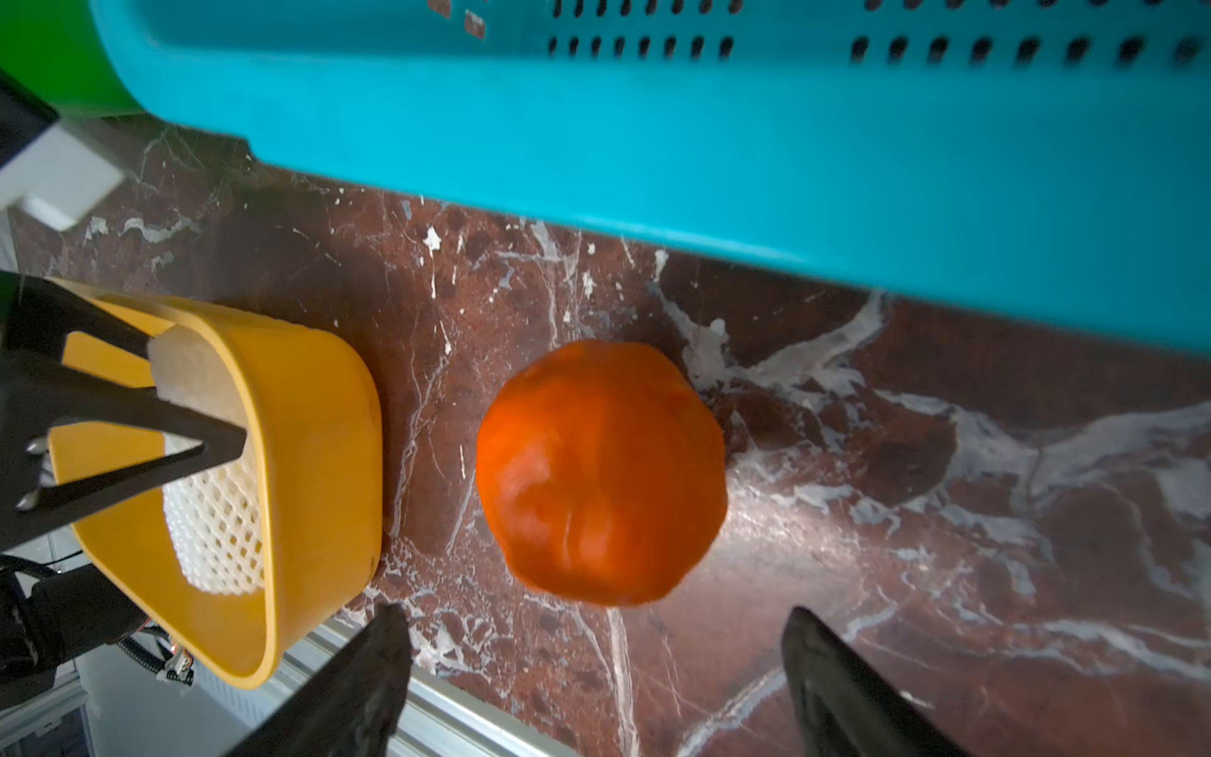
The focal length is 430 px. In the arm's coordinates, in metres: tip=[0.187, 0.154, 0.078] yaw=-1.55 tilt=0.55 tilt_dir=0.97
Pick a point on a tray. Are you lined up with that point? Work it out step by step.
Tray: pixel (314, 459)
Going straight down, the gripper lands at: (613, 596)
Gap right in the picture ≈ -0.147 m
Gap up in the picture ≈ 0.005 m
Picture right, in the arm's axes = (cos(yaw), sin(yaw)) = (cos(-1.55), sin(-1.55)) = (0.021, -1.000)
Picture up, in the arm's axes = (-sin(yaw), cos(yaw)) = (1.000, 0.021)
Move = gap right × picture right + gap up × picture up = -0.147 × (0.021, -1.000) + 0.005 × (1.000, 0.021) = (0.002, 0.147) m
Target = tip + move = (0.187, 0.154) + (0.002, 0.147) = (0.189, 0.301) m
Distance to move = √(0.002² + 0.147²) = 0.147 m
Lined up (within 0.02 m)? 0.147 ≥ 0.02, so no
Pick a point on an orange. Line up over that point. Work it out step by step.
Orange: pixel (600, 472)
Going straight down, the gripper lands at: (613, 596)
Gap right in the picture ≈ -0.003 m
Gap up in the picture ≈ 0.029 m
Picture right, in the arm's axes = (cos(yaw), sin(yaw)) = (cos(-1.55), sin(-1.55)) = (0.021, -1.000)
Picture up, in the arm's axes = (-sin(yaw), cos(yaw)) = (1.000, 0.021)
Move = gap right × picture right + gap up × picture up = -0.003 × (0.021, -1.000) + 0.029 × (1.000, 0.021) = (0.029, 0.004) m
Target = tip + move = (0.187, 0.154) + (0.029, 0.004) = (0.216, 0.158) m
Distance to move = √(0.029² + 0.004²) = 0.029 m
Already lined up (within 0.02 m)? 0.029 ≥ 0.02, so no
